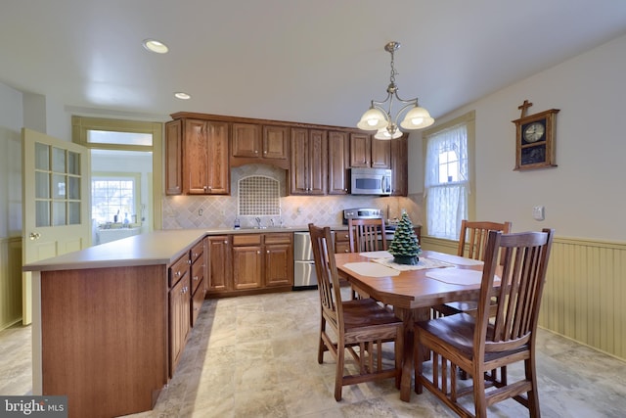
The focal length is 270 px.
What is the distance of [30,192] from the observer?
262 cm

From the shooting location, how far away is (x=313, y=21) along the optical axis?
1.78m

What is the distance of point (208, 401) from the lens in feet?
5.26

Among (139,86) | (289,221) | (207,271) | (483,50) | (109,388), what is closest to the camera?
(109,388)

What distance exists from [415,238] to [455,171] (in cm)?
217

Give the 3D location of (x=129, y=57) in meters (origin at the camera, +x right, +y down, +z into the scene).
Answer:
(-1.50, -1.24, 2.18)

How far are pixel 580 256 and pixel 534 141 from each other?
3.65 feet

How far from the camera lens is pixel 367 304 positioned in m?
1.91

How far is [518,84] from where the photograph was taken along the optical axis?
107 inches

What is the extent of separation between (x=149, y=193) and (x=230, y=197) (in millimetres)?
3481

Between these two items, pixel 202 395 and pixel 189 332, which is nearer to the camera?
pixel 202 395

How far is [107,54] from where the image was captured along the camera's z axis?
2.13 metres

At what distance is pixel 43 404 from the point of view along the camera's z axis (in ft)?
4.73

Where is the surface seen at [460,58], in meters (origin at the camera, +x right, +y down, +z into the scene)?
(1.24, -1.27, 2.25)

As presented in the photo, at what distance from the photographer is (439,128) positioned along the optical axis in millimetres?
3768

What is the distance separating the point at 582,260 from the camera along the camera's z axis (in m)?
2.27

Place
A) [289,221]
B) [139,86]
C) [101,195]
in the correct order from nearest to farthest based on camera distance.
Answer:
[139,86]
[289,221]
[101,195]

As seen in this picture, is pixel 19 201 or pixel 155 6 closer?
pixel 155 6

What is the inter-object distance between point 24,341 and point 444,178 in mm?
4872

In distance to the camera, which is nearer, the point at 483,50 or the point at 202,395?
the point at 202,395

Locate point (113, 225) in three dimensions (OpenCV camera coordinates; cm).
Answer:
(-443, 37, 594)

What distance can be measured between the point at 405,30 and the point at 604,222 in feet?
7.13

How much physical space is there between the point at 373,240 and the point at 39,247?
133 inches
